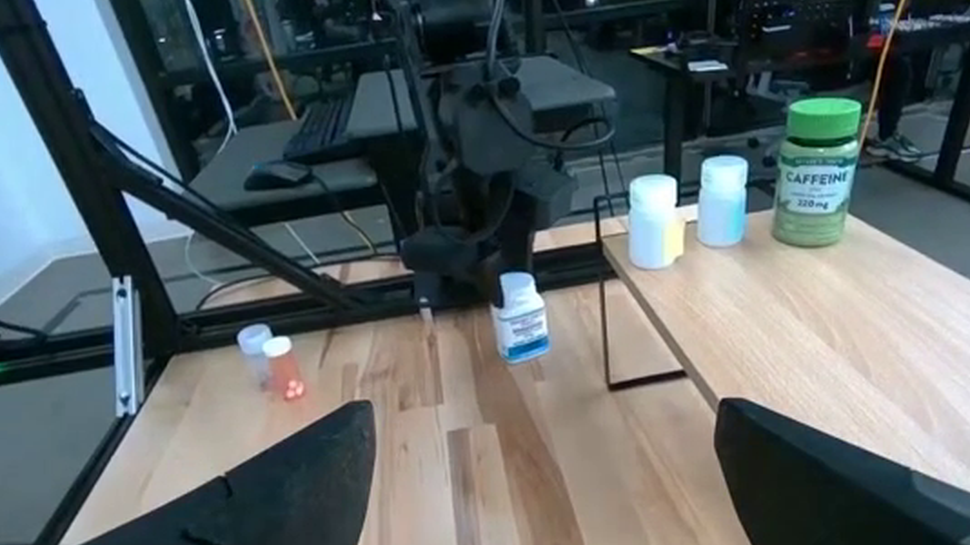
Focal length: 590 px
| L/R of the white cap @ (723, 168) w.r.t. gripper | Right. |
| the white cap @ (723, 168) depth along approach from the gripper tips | 32.7 centimeters. |
